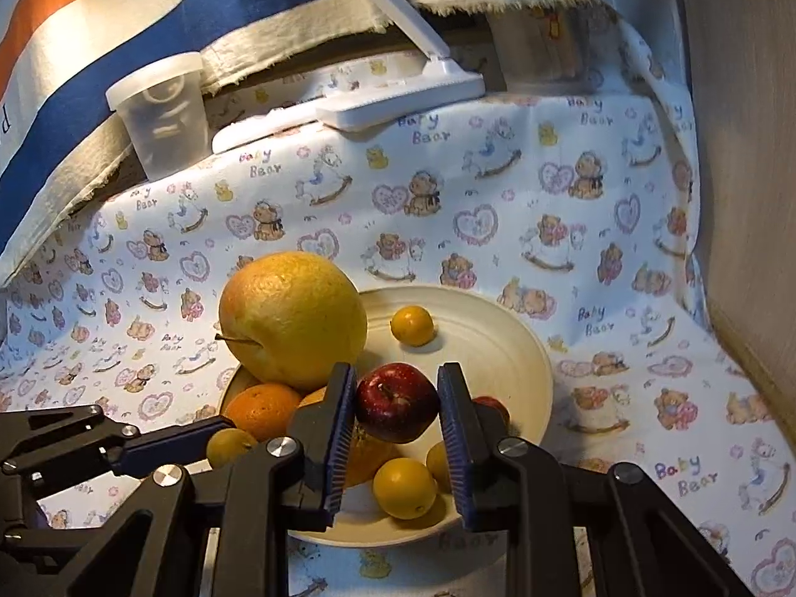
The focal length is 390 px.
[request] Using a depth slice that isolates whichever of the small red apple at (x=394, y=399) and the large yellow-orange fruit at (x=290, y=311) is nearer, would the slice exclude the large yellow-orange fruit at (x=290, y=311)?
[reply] yes
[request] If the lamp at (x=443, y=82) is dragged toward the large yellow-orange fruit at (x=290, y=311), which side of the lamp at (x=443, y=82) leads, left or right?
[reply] left
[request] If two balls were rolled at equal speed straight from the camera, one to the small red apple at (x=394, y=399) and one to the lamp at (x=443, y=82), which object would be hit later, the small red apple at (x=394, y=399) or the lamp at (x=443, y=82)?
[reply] the lamp
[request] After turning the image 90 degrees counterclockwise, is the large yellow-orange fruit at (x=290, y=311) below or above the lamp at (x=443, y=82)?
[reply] below
